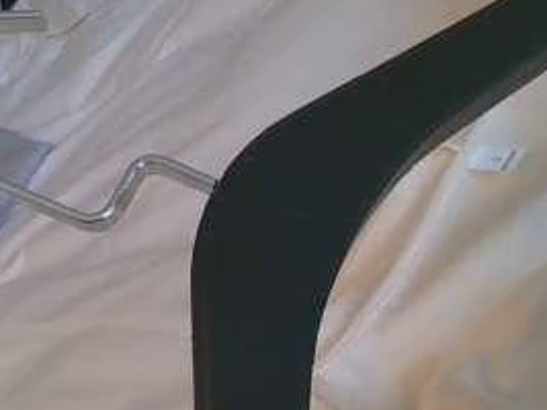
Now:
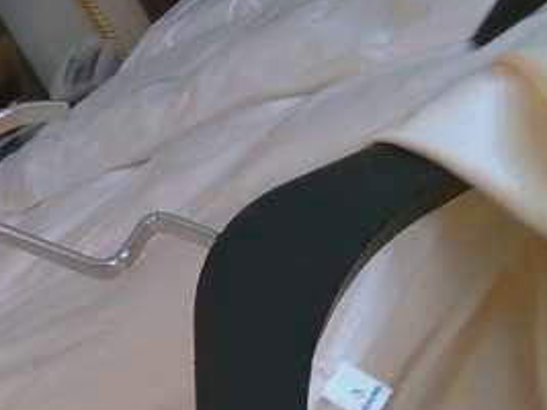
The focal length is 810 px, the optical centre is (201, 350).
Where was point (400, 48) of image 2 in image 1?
out of view
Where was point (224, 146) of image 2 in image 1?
out of view
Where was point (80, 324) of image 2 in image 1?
[191, 117]
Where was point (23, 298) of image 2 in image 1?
[108, 110]
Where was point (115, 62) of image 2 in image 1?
out of view
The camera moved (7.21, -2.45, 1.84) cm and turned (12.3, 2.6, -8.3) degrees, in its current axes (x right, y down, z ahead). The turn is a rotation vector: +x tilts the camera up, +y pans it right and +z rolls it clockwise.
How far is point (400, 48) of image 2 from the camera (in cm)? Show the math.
Match in image 1: out of view, so can't triangulate
Depth ≈ 77.7 cm
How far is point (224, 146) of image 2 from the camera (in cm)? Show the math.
Match in image 1: out of view, so can't triangulate
Depth ≈ 81.9 cm
